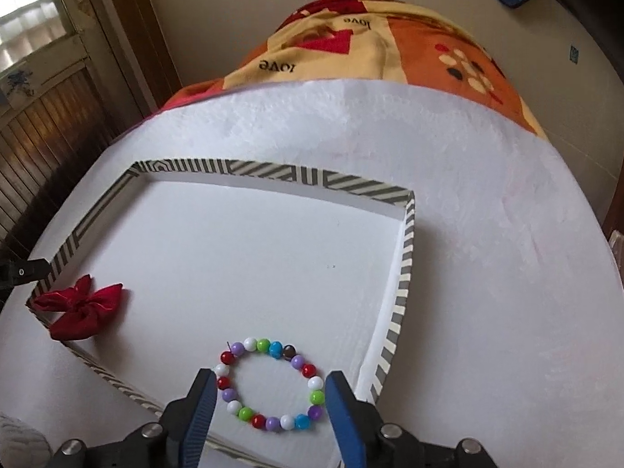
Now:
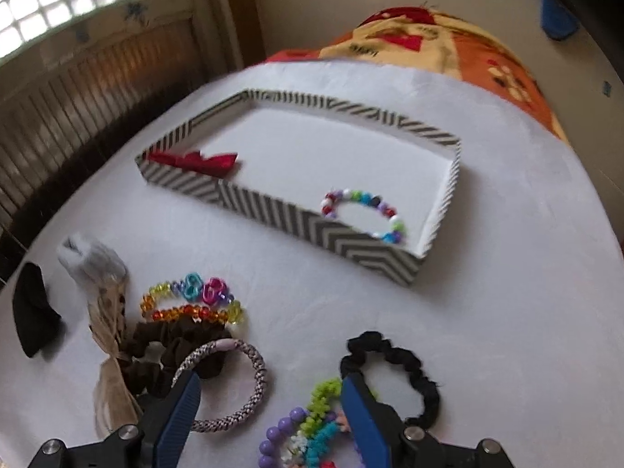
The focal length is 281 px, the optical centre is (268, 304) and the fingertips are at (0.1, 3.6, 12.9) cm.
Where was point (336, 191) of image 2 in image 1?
[234, 346]
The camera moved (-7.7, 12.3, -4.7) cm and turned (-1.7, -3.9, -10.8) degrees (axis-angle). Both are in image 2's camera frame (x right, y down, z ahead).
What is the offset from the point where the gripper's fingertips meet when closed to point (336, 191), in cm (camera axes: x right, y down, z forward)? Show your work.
In image 1: (234, 346)
Lens distortion: too large to triangulate
Depth by eye ≈ 23.7 cm
Right of the camera ≈ 6.2 cm
Down from the camera ≈ -10.4 cm
Offset = (right, down, depth) - fingertips = (6.2, -10.4, 23.7) - (0.1, 3.6, 12.9) = (6.1, -14.0, 10.8) cm
Would the fingertips close on that exact spot? no
